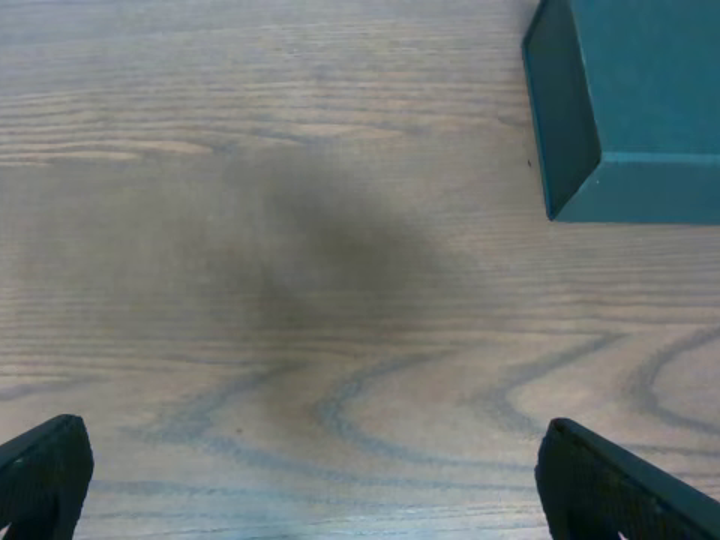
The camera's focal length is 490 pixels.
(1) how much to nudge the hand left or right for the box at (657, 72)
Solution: From here, 22.4 cm right.
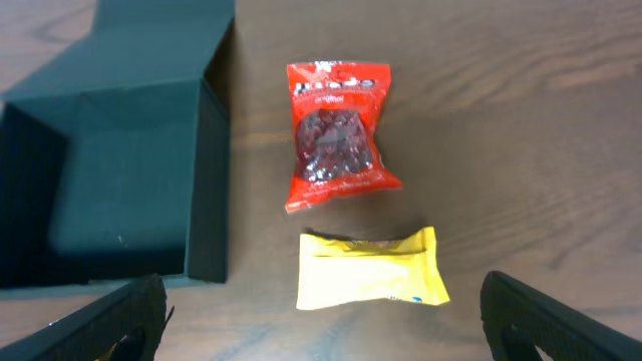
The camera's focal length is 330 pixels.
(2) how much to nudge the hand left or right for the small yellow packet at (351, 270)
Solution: From here, 2.8 cm right.
